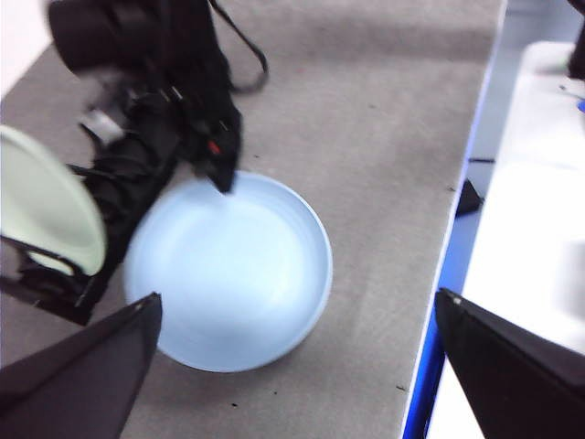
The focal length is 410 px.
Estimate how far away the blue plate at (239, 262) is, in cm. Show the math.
Actual size ≈ 19.7 cm
Edge pixels: (176, 188), (285, 353)
Size in pixels = √((285 - 176)² + (353 - 188)²) = 198 px
Distance from the camera = focal length · actual size / size in pixels = 410 · 19.7 / 198 = 40.8 cm
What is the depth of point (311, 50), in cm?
61.8
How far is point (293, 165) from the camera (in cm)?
52.4
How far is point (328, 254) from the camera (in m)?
0.400
